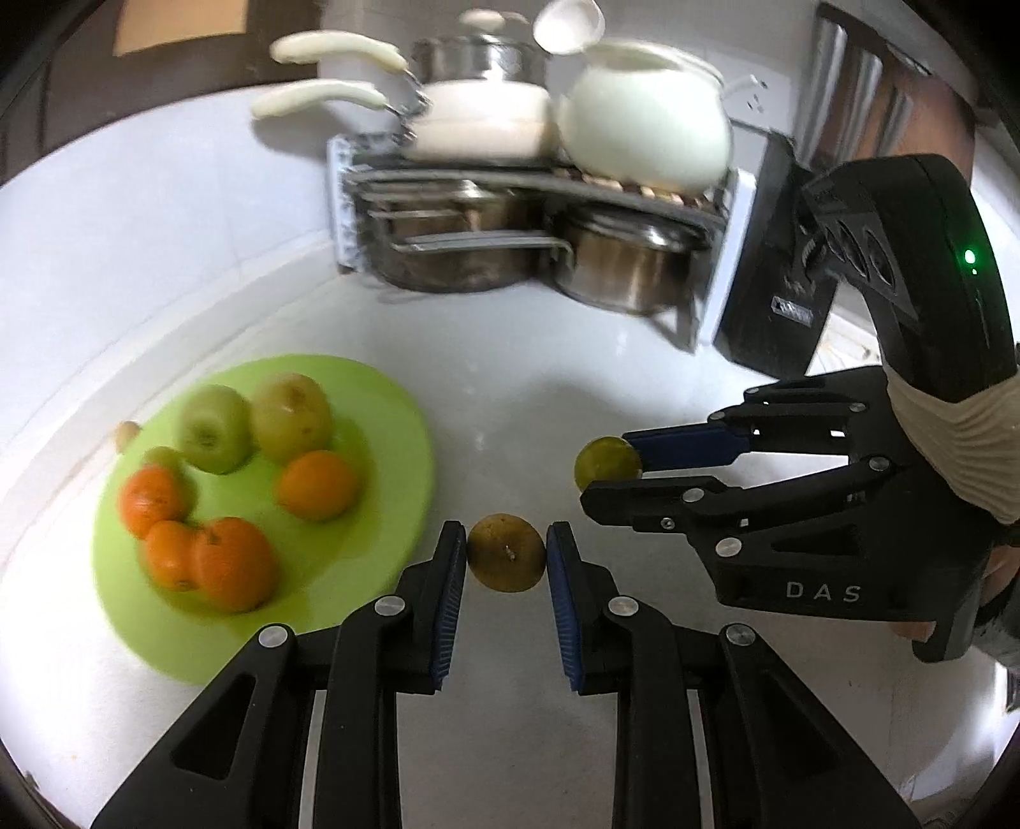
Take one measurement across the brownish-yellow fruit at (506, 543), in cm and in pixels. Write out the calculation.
Physical size ≈ 2.6 cm
Edge pixels: (506, 514), (506, 592)
Size in the image = 592 - 514 = 78 px
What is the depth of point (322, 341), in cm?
30.1
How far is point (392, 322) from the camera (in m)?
0.326
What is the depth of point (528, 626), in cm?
15.1
